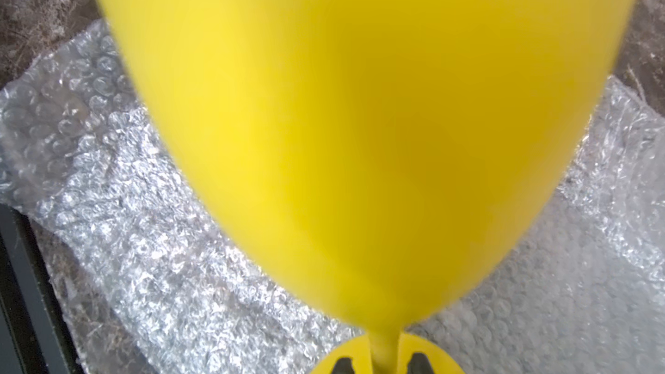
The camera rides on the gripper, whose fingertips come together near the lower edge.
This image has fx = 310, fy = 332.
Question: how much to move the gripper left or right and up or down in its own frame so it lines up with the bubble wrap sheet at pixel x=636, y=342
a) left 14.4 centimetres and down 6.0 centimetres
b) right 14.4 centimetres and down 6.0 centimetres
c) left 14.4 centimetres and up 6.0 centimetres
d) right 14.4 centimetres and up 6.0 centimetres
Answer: b

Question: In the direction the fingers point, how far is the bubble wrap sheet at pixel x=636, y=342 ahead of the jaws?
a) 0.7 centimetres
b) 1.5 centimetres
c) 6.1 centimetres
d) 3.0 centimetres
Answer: c

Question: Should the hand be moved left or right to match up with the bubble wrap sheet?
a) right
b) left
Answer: a

